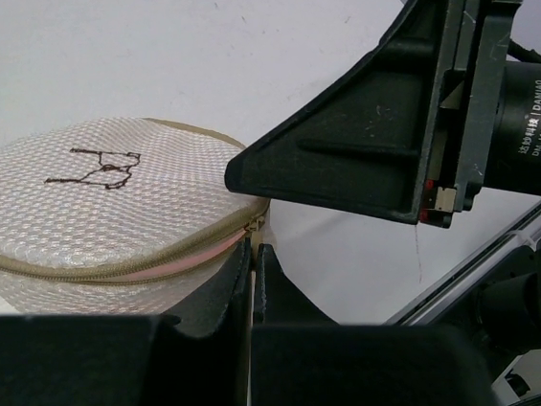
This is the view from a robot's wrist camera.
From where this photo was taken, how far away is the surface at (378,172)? 141 mm
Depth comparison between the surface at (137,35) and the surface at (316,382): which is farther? The surface at (137,35)
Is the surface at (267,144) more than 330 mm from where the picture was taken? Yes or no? No
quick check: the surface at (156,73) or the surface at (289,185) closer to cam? The surface at (289,185)
